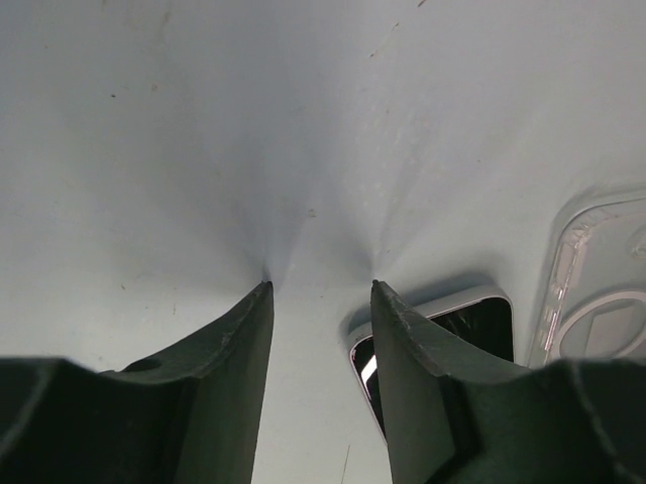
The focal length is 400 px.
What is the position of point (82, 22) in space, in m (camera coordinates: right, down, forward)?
(-0.060, -0.054, 0.098)

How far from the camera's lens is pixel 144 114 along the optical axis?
4.36 inches

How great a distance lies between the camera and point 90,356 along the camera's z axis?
0.151 m

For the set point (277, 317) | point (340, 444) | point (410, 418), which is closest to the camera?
point (410, 418)

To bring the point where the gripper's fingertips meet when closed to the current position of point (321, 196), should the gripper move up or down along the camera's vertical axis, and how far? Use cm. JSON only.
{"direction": "up", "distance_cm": 3.2}

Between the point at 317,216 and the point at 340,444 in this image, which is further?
the point at 340,444

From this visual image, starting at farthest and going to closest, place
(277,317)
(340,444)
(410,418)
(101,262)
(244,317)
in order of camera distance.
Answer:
(340,444) → (277,317) → (101,262) → (244,317) → (410,418)

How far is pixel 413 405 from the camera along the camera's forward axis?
80mm

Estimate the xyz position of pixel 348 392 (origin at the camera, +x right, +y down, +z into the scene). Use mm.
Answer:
(13, 73, 183)

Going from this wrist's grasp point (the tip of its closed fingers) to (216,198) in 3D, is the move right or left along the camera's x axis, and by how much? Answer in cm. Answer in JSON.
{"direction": "left", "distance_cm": 3.2}

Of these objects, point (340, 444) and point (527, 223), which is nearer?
point (527, 223)

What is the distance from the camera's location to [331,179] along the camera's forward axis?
12.8 centimetres

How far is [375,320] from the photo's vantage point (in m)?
0.139

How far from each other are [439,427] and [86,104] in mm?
116

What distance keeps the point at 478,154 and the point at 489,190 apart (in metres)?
0.015

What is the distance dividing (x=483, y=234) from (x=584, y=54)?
0.065 meters

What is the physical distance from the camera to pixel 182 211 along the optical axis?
0.127 meters

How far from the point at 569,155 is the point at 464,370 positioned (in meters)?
0.107

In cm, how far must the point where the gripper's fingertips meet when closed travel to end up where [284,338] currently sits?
2.9

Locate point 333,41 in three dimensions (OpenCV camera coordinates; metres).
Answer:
(0.003, -0.054, 0.108)

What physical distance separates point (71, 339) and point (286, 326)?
0.265ft

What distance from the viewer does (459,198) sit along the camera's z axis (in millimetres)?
139

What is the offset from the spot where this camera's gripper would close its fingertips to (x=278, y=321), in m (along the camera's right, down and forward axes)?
(-0.015, 0.015, 0.005)

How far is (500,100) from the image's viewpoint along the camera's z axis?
0.123m

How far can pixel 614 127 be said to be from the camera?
0.133 m

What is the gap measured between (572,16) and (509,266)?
89 millimetres

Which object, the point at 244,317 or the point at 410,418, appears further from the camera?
the point at 244,317
